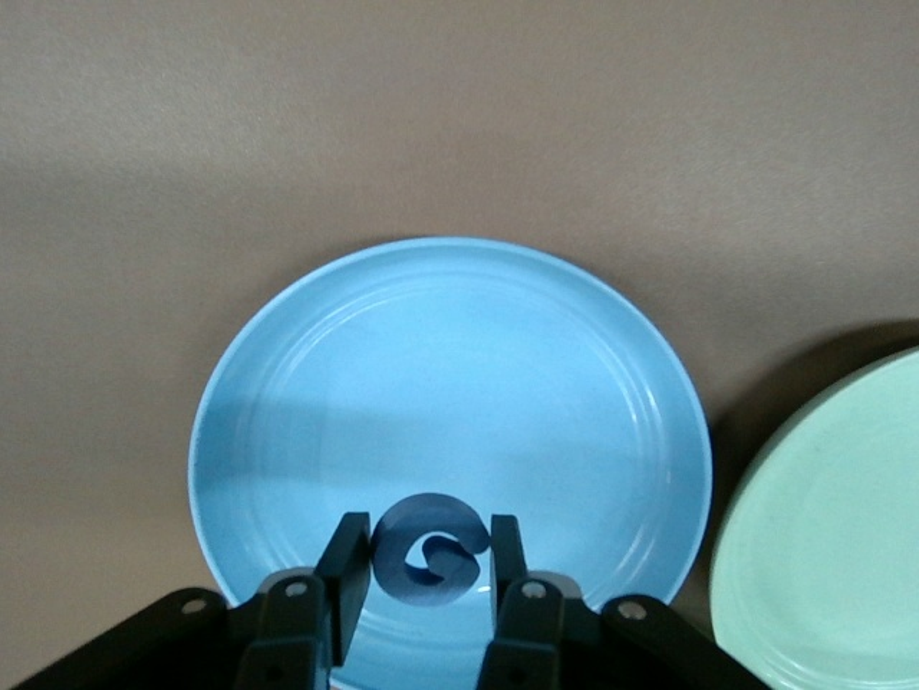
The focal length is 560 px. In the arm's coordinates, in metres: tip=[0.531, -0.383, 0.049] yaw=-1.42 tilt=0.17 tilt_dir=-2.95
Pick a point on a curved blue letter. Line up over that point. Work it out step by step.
Curved blue letter: at (425, 571)
Spot straight below the gripper: (428, 562)
Error right in the picture ≈ 0.000 m
Error up in the picture ≈ 0.003 m
Picture right, in the arm's axes = (cos(yaw), sin(yaw)) = (cos(-1.42), sin(-1.42)) = (0.150, -0.989)
Picture up, in the arm's axes = (-sin(yaw), cos(yaw)) = (0.989, 0.150)
Move = error right × picture right + error up × picture up = 0.000 × (0.150, -0.989) + 0.003 × (0.989, 0.150) = (0.003, 0.000) m
Target = tip + move = (0.531, -0.383) + (0.003, 0.000) = (0.534, -0.383) m
Distance to move = √(0.003² + 0.000²) = 0.003 m
Already lined up (within 0.02 m)? 0.003 < 0.02, so yes
